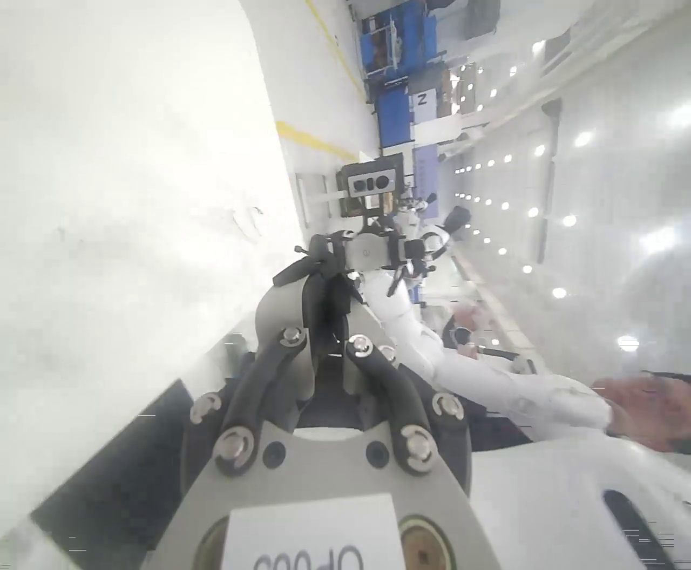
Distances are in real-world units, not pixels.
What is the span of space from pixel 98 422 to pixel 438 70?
7009 mm

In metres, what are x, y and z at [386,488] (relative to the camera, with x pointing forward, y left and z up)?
(0.054, -0.012, -0.046)

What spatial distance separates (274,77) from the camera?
6.572 feet

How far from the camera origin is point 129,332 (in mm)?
284

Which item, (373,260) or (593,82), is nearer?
(373,260)

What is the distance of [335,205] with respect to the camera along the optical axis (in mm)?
3294

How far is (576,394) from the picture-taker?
0.451m

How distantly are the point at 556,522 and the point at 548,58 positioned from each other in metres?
7.104

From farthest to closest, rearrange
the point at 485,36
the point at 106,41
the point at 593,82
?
the point at 485,36
the point at 593,82
the point at 106,41

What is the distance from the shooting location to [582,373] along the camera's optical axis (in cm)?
437.3

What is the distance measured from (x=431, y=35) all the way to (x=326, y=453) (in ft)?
22.237

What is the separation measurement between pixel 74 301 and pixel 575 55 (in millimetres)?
6769

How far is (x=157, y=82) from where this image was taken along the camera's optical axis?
33.1 cm

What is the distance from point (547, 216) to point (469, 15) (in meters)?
3.968

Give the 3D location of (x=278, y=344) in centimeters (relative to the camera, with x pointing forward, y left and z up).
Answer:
(9.0, 2.0, -2.3)

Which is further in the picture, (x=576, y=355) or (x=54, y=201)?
(x=576, y=355)

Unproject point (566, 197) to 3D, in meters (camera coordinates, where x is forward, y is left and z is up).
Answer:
(4.551, -4.416, 1.624)

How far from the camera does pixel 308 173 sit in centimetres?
253.6

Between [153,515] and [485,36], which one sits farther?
[485,36]

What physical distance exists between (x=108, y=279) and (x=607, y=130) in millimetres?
6277

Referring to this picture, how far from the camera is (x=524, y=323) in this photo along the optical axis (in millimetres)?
5555

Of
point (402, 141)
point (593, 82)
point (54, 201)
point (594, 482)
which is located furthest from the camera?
point (402, 141)

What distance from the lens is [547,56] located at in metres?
4.425
